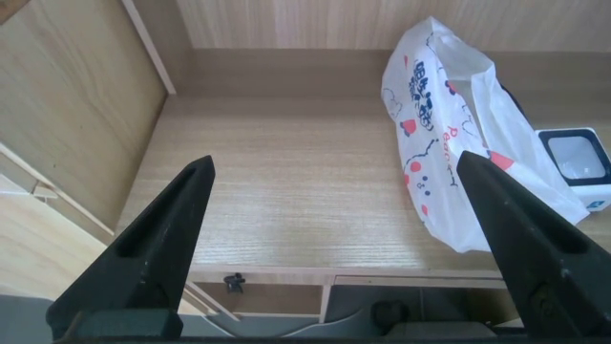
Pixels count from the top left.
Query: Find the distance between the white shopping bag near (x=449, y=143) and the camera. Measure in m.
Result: approx. 0.350 meters
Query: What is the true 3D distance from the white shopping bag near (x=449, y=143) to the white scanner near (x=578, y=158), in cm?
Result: approx. 21.9 centimeters
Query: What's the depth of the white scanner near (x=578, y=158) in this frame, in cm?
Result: approx. 42.2 centimeters
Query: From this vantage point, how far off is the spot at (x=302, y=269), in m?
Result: approx. 0.404 meters
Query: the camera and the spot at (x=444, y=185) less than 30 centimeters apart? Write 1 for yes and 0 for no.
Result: 0
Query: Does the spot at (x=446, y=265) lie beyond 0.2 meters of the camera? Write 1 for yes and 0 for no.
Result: 1
